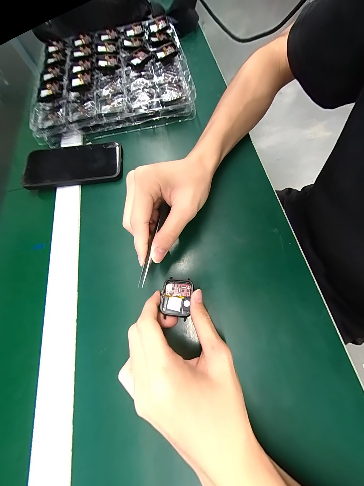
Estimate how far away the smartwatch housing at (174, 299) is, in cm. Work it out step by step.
Endpoints: (184, 279), (184, 321)
Physical size: about 5.1 cm
Size in pixels = 321 - 279 = 42 px
Focal length: about 170 px
Distance = focal length * physical size / size in pixels = 170 * 5.1 / 42 = 20.6 cm
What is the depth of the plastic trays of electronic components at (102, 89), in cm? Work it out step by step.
Endpoints: (29, 120), (195, 85)
Physical size: about 33.0 cm
Size in pixels = sqrt((195 - 29)^2 + (120 - 85)^2) = 170 px
Distance = focal length * physical size / size in pixels = 170 * 33.0 / 170 = 33.0 cm
